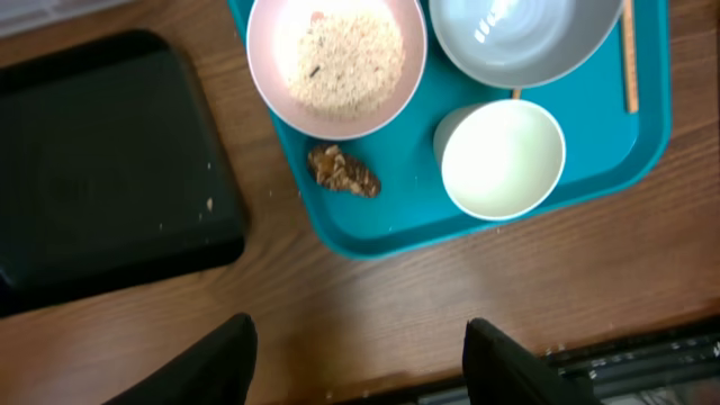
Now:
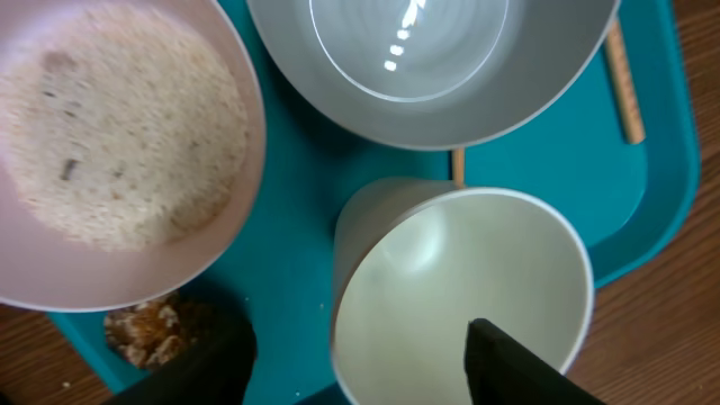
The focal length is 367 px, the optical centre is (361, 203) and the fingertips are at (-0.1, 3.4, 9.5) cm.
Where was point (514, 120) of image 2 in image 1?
[550, 75]
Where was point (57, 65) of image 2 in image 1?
[317, 19]
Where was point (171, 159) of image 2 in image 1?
[364, 74]
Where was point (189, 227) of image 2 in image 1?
[362, 113]
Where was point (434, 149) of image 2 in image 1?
[504, 84]
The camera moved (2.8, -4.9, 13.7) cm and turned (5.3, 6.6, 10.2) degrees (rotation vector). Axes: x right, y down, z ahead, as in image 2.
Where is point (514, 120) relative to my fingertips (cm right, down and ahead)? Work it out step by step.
Same point in image 1: (550, 75)
Lens distortion: small
Without the rotation = (550, 75) rotated by (-5.3, -6.6, -10.2) degrees = (474, 92)
Parallax in x = 474 - 514 = -40 px
Pixels from centre = 474 - 361 = 113 px
Depth = (focal length · move right - pixels from centre · move ahead) / parallax = (367 · 2.8 - 113 · 13.7) / (-40) = (1027.6 - 1548.1) / (-40) = -520.5 / (-40) = 13.0 cm
Right of the camera = (x - centre x) · depth / focal length = (514 - 361) · 13.0 / 367 = 5.4 cm
Down from the camera = (y - centre y) · depth / focal length = (120 - 203) · 13.0 / 367 = -2.9 cm
Offset = (right, down, depth) - fingertips = (5.4, -2.9, 13.0) - (-0.1, 3.4, 9.5) = (5.5, -6.3, 3.5) cm
If I closed now, would that point be between the fingertips? no
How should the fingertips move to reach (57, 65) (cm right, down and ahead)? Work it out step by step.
Same point in image 1: (317, 19)
Lens distortion: small
Without the rotation = (317, 19) rotated by (-5.3, -6.6, -10.2) degrees = (247, 70)
Parallax in x = 247 - 57 = 190 px
Pixels from centre = 247 - 361 = -114 px
Depth = (focal length · move right - pixels from centre · move ahead) / parallax = (367 · 2.8 - (-114) · 13.7) / 190 = (1027.6 - (-1561.8)) / 190 = 2589.4 / 190 = 13.6 cm
Right of the camera ≈ -11.4 cm
Down from the camera ≈ -5.2 cm
Offset = (right, down, depth) - fingertips = (-11.4, -5.2, 13.6) - (-0.1, 3.4, 9.5) = (-11.3, -8.6, 4.1) cm
If I closed now, would that point be between the fingertips? no
